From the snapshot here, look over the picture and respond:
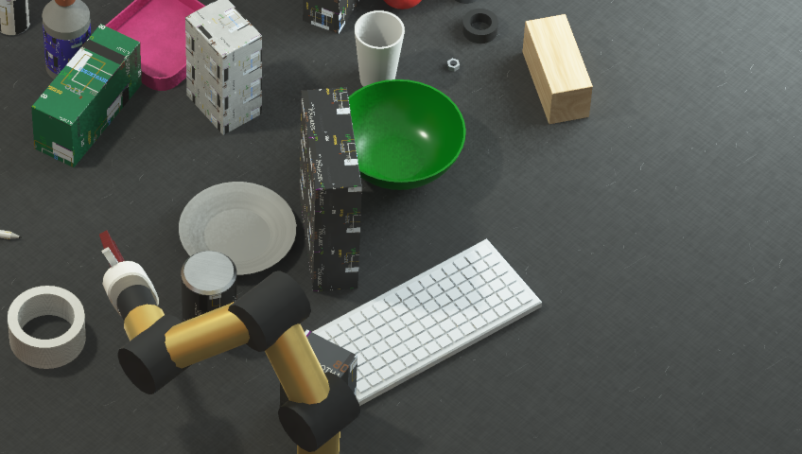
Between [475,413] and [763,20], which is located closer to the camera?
[475,413]

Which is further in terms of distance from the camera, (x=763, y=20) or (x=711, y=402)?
(x=763, y=20)

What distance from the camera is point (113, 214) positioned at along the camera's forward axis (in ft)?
16.768

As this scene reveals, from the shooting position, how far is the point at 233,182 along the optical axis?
5.126 metres

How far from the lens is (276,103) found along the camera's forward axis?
5.241 metres

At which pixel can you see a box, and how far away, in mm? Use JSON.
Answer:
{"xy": [223, 65], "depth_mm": 5084}

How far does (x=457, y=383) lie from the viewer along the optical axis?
495.5 cm

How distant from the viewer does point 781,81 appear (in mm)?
5296

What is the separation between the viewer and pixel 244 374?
16.250 ft

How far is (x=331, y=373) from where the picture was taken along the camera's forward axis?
4.685 meters

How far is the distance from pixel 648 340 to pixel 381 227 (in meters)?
0.406

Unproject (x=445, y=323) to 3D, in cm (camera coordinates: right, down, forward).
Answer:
(6.1, 13.1, 499.4)

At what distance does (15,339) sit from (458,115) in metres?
0.705

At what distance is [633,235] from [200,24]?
66.4cm

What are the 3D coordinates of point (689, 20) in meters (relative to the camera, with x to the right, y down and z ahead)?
(0.418, -0.299, 5.362)

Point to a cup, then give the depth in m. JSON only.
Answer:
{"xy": [378, 45], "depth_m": 5.256}

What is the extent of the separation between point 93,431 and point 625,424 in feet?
2.314

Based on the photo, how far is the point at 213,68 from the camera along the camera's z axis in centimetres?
511.5
